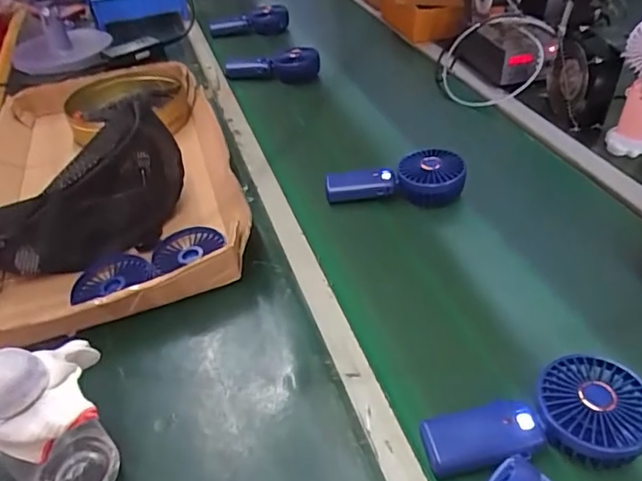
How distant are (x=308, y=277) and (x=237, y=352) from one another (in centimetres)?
12.8

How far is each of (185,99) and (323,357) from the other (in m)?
0.540

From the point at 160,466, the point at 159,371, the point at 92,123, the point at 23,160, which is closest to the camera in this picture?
the point at 160,466

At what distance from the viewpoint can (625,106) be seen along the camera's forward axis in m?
0.748

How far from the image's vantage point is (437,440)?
0.435 meters

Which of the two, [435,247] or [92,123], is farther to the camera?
[92,123]

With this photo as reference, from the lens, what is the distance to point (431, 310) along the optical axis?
0.597 m

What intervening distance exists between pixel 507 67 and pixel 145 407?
30.01 inches

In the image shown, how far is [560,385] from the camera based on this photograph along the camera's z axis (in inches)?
17.58

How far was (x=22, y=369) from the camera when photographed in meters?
0.342

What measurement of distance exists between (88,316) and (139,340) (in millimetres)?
58

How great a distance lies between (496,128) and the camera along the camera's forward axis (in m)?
0.886

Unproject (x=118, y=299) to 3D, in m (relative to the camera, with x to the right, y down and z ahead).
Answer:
(-0.198, 0.058, 0.525)

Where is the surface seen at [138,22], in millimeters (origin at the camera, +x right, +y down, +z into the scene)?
(-397, -476, 1162)

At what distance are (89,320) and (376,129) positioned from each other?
603 mm

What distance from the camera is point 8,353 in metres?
0.351

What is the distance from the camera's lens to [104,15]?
1.190m

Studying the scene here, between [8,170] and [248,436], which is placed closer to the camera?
[248,436]

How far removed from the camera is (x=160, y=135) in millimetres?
667

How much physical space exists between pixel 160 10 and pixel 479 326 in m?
0.961

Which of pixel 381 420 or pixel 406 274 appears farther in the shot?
pixel 406 274

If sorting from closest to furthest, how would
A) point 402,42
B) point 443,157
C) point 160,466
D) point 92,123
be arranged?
1. point 160,466
2. point 443,157
3. point 92,123
4. point 402,42

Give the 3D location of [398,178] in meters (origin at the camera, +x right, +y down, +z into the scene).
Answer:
(0.102, -0.081, 0.691)
